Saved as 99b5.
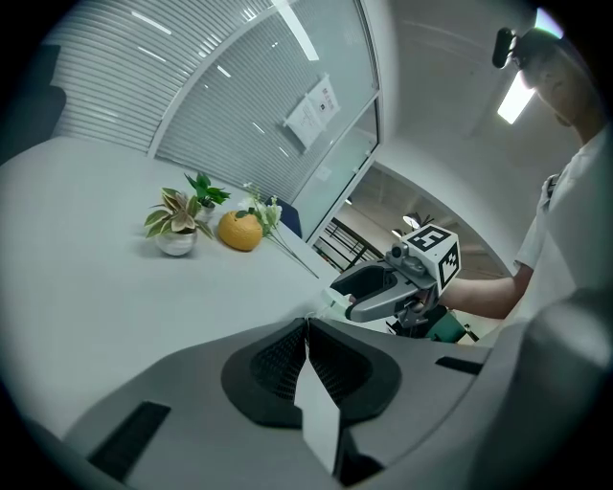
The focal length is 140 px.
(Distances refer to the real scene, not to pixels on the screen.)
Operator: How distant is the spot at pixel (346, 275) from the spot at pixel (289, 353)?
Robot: about 16.9 centimeters
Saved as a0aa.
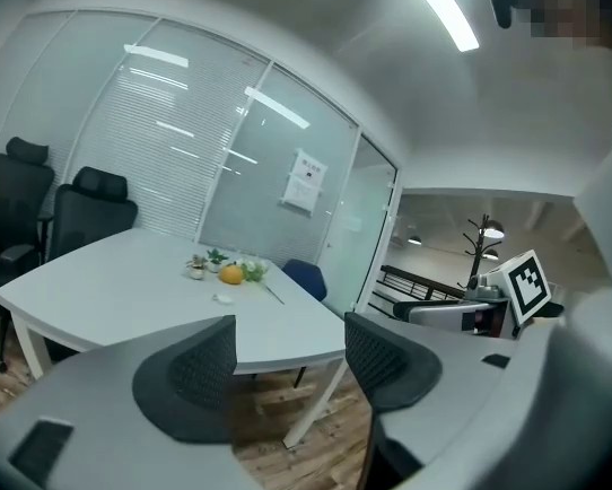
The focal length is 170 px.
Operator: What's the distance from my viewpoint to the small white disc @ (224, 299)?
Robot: about 49.9 centimeters
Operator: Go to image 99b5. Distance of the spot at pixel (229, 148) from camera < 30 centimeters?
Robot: no
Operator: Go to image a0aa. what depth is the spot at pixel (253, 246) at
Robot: about 131.2 centimeters
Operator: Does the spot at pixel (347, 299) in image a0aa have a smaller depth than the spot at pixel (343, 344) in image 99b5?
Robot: no
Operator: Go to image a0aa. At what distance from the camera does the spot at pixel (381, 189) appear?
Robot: about 212.1 centimeters
